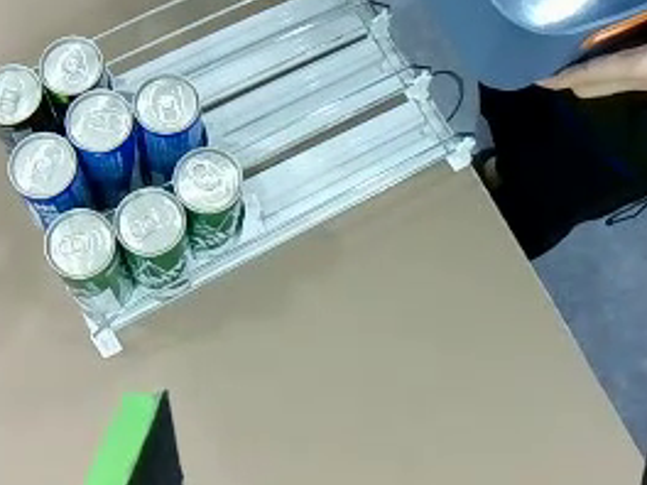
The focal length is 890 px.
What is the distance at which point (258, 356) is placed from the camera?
75.2 centimetres

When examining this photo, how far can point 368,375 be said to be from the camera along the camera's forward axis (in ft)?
2.480

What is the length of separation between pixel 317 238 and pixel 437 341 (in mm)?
140

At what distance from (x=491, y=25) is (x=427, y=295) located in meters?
0.304

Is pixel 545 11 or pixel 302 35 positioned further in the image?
pixel 302 35

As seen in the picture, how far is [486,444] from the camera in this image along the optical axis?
2.454 feet

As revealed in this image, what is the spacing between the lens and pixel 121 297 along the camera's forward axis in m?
0.711

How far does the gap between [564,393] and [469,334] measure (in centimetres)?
10.3

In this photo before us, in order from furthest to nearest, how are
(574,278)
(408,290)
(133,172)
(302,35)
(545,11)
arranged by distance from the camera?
1. (574,278)
2. (302,35)
3. (408,290)
4. (133,172)
5. (545,11)

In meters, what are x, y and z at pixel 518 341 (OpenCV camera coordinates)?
(0.174, 0.091, 0.776)

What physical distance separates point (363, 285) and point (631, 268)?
1.191 meters

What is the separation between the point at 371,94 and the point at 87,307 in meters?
0.330

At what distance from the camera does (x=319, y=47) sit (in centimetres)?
83.6

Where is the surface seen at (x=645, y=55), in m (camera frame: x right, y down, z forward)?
(0.210, -0.121, 0.539)

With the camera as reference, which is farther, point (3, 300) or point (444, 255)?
point (444, 255)

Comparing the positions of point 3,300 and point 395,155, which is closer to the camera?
point 3,300

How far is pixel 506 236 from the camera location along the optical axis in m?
0.804

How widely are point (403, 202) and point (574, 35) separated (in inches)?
12.05

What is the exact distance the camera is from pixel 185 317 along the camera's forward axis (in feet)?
2.480

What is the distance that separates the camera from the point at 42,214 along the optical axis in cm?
67.8

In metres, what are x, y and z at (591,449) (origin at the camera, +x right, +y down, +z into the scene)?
(0.239, 0.190, 0.755)

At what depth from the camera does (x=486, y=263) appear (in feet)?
2.609

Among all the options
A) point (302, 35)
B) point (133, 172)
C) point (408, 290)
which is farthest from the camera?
point (302, 35)
